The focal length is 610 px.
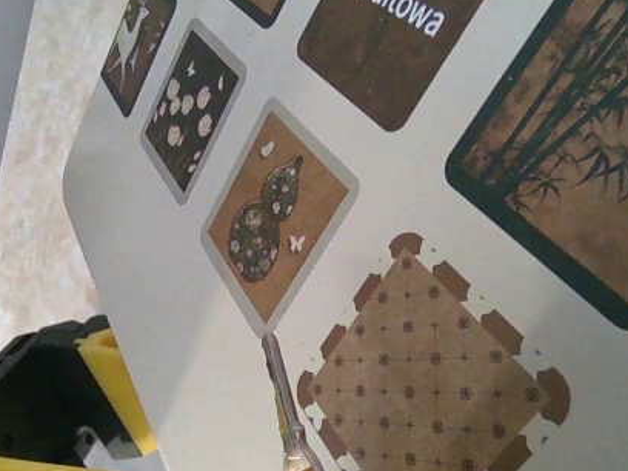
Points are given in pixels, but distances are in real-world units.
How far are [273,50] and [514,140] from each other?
6.7 centimetres

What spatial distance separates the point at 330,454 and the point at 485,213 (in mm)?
48

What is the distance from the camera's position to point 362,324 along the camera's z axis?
0.102 meters

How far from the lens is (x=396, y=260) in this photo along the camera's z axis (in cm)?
9.9

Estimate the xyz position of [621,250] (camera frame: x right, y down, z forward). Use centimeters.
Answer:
(3.8, 0.2, 7.4)

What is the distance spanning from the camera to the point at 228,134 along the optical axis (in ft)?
0.475

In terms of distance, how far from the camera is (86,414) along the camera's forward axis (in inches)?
9.69

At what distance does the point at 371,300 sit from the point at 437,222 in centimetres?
1.8

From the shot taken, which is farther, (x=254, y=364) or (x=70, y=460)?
(x=70, y=460)

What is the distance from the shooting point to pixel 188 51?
167 mm

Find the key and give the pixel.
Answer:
[282, 408]

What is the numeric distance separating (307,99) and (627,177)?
0.217 feet

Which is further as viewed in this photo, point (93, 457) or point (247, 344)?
point (93, 457)

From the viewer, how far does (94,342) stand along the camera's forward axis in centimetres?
23.5

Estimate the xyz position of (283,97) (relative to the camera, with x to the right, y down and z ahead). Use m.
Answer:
(-0.006, -0.029, 0.130)

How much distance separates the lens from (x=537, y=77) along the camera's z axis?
8.7 cm

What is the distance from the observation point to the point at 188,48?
168 mm
